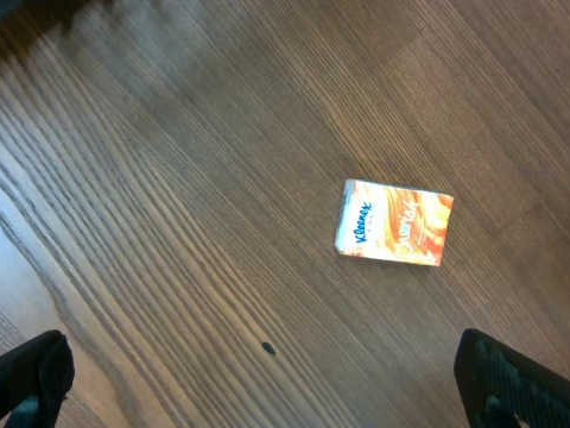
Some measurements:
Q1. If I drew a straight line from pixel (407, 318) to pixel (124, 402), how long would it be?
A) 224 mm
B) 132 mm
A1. A)

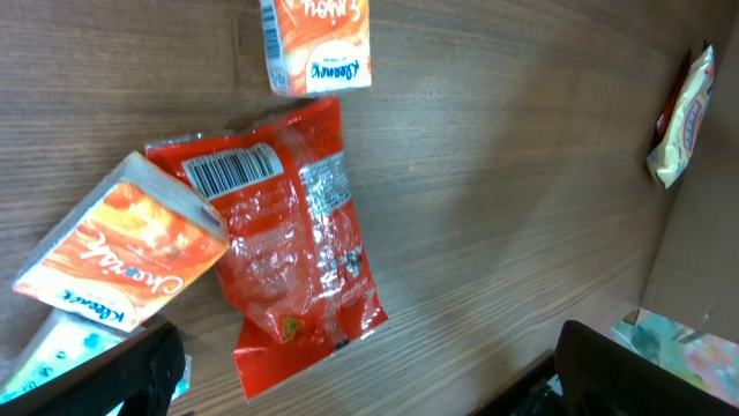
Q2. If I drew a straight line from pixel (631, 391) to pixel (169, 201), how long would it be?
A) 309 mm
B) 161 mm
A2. B)

